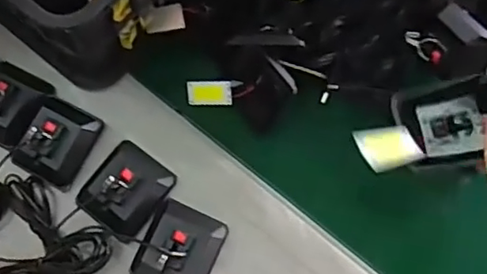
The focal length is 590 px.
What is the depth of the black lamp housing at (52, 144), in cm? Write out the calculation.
Edges: (78, 107), (39, 176)
Actual span ≈ 7.5 cm
Span in pixels = √((78 − 39)² + (176 − 107)²) = 79 px
Depth = focal length × actual span ÷ span in pixels = 590 × 7.5 ÷ 79 = 56.0 cm
